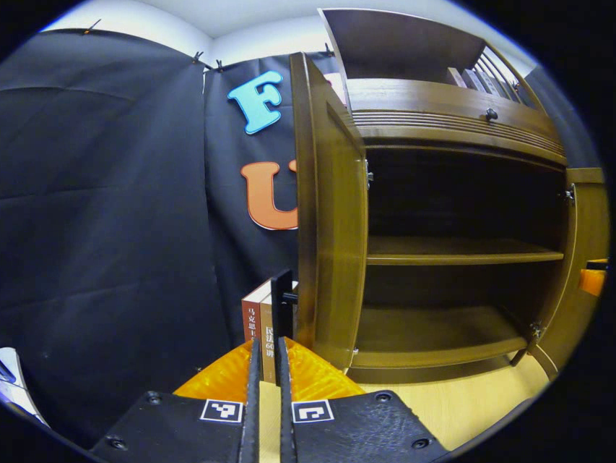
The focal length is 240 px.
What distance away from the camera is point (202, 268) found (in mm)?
758

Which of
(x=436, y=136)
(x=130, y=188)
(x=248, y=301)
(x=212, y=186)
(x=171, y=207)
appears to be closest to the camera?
(x=436, y=136)

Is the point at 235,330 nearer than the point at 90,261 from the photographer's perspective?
No

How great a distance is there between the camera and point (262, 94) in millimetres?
750

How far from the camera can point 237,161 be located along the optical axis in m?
0.788

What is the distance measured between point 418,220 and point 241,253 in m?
0.635

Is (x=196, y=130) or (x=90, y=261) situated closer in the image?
(x=90, y=261)

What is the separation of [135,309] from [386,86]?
88.0 centimetres

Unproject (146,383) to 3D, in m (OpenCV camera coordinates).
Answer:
(-0.542, 0.608, 0.486)

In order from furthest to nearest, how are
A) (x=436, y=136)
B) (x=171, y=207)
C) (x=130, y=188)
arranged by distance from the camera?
(x=171, y=207)
(x=130, y=188)
(x=436, y=136)

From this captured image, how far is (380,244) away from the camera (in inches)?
19.54

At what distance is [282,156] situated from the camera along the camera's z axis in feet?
2.504

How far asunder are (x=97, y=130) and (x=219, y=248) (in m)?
0.663

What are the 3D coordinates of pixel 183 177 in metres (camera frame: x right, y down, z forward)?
(-0.413, -0.212, 0.679)

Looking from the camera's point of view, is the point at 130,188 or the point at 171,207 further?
the point at 171,207

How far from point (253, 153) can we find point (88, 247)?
25.67 inches

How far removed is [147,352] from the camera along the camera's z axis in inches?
20.70

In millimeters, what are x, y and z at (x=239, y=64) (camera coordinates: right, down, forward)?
(-273, -870, 756)

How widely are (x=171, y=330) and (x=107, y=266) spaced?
1.120 ft

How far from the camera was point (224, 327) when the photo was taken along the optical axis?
0.841 m

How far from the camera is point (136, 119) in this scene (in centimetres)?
49.0

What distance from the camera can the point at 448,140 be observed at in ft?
0.942

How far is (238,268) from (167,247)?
325 millimetres
